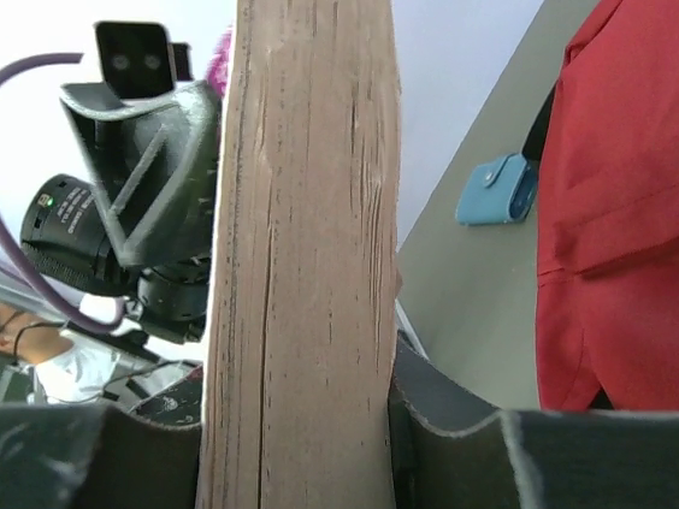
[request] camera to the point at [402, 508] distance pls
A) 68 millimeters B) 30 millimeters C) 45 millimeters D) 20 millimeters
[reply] A) 68 millimeters
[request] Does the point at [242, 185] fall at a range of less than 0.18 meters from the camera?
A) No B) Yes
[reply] B) Yes
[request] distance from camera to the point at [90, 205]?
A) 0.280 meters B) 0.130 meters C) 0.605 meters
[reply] A) 0.280 meters
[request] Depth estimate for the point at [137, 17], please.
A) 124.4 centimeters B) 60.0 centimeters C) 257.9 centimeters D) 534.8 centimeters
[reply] B) 60.0 centimeters
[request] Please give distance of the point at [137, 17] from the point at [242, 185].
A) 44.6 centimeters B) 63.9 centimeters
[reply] B) 63.9 centimeters
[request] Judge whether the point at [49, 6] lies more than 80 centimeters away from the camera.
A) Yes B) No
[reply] B) No
